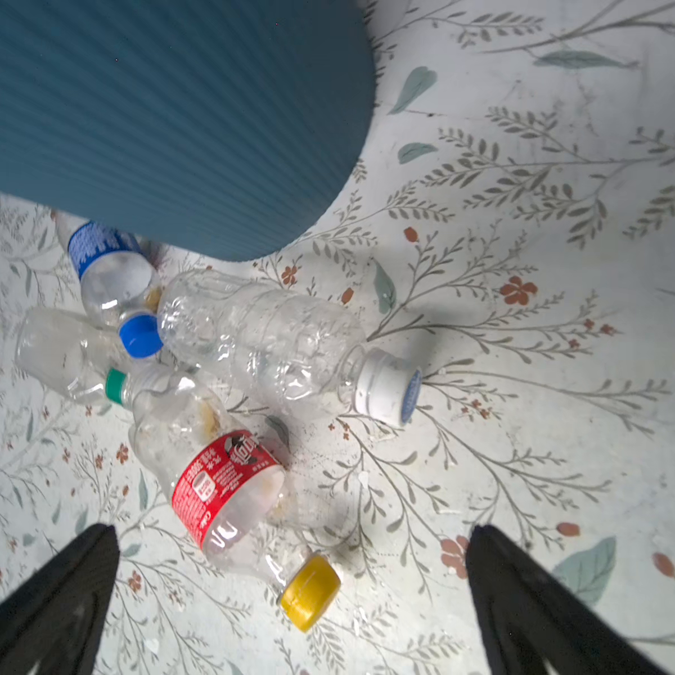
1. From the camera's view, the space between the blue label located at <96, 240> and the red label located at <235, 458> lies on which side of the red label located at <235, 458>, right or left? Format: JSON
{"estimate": "left"}
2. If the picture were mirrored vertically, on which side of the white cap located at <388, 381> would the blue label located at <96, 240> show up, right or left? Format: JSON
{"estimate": "left"}
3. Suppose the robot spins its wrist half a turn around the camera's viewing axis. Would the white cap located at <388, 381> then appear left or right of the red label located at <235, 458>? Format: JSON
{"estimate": "left"}
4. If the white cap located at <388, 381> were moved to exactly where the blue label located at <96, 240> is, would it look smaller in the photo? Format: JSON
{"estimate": "yes"}
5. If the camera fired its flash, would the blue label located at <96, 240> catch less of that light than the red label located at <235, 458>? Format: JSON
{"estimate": "yes"}
